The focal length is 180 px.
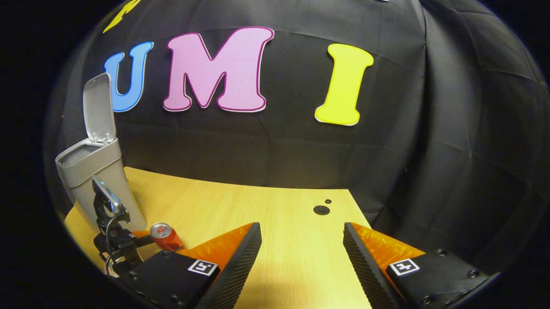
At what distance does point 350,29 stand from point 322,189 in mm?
678

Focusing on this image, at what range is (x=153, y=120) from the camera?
0.493 metres

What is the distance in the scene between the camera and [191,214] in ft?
1.475

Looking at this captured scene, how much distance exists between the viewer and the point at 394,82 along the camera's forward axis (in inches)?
17.60

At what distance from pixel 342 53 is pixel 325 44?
6.0cm

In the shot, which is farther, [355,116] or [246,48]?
[355,116]

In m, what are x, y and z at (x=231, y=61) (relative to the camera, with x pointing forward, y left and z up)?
(0.415, 0.133, 0.297)

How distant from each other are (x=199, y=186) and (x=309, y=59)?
615 millimetres

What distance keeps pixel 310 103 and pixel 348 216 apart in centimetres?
42.6

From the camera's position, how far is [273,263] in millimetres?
314

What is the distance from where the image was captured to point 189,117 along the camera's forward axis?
0.496m

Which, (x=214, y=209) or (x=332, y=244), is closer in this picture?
(x=332, y=244)

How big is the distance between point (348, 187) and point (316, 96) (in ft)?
1.420

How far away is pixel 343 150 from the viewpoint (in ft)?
1.861

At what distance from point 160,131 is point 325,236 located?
656 millimetres

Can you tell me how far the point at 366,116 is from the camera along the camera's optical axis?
0.508 meters

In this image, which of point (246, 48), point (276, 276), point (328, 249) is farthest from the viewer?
point (246, 48)

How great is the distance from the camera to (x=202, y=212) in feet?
1.519

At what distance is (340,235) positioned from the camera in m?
0.404

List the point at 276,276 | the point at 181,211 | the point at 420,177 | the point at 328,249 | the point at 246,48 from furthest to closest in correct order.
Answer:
1. the point at 420,177
2. the point at 181,211
3. the point at 246,48
4. the point at 328,249
5. the point at 276,276

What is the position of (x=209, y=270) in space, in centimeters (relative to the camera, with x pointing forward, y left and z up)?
(6.5, 3.7, -6.8)

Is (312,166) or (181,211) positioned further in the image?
(312,166)

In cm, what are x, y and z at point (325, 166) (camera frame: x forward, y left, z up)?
(60.0, -18.1, -5.2)
